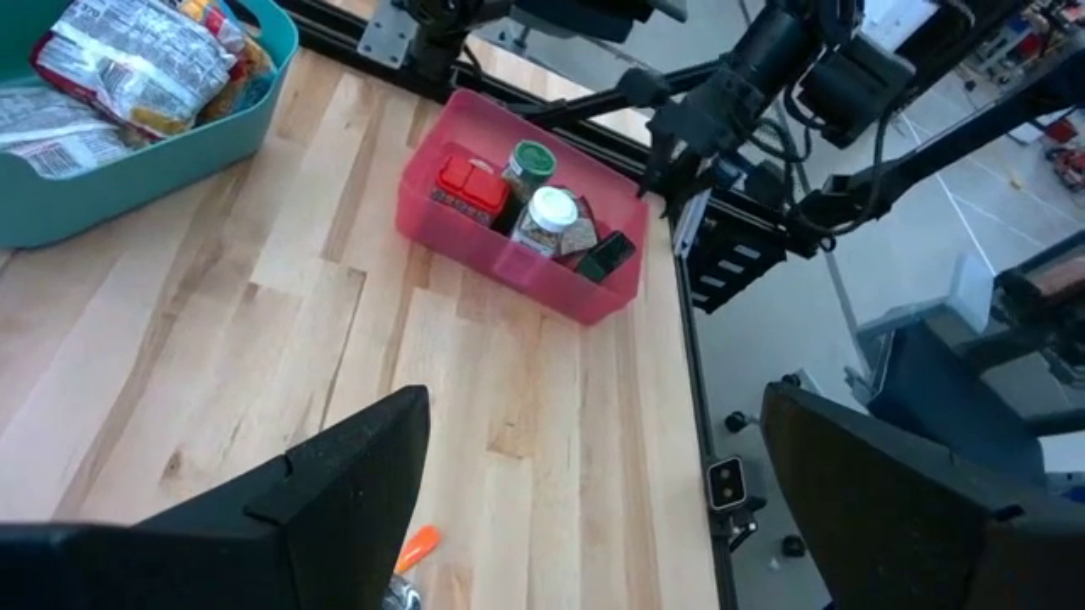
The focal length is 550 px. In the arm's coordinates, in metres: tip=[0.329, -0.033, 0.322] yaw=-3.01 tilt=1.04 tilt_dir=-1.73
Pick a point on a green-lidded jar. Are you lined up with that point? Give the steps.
Green-lidded jar: at (533, 161)
Where the gripper would land if lowered vertically: (340, 608)
Gap right in the picture ≈ 0.082 m
Gap up in the picture ≈ 0.371 m
Picture right, in the arm's axes = (cos(yaw), sin(yaw)) = (cos(-3.01), sin(-3.01)) = (-0.991, -0.131)
Picture up, in the arm's axes = (-sin(yaw), cos(yaw)) = (0.131, -0.991)
Move = gap right × picture right + gap up × picture up = 0.082 × (-0.991, -0.131) + 0.371 × (0.131, -0.991) = (-0.033, -0.378) m
New position = tip + move = (0.329, -0.033) + (-0.033, -0.378) = (0.296, -0.411) m
Distance to move = √((-0.033)² + (-0.378)²) = 0.379 m
Lined up (within 0.02 m)? 0.379 ≥ 0.02, so no
